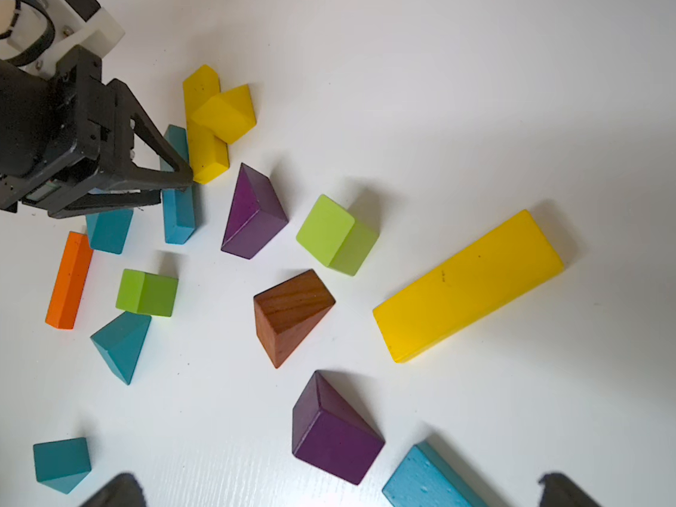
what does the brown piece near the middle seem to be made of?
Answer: it looks like wood, since you can see the grain.
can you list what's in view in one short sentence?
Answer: there are yellow, purple, green, blue-teal, orange and brown blocks on a white surface, plus a black gripper.
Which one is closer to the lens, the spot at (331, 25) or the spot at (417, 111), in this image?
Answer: the spot at (417, 111)
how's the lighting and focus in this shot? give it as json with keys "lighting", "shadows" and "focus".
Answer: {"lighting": "bright", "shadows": "soft", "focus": "mostly sharp"}
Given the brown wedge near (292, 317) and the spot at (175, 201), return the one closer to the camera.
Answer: the brown wedge near (292, 317)
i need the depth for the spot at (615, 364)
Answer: about 17.1 cm
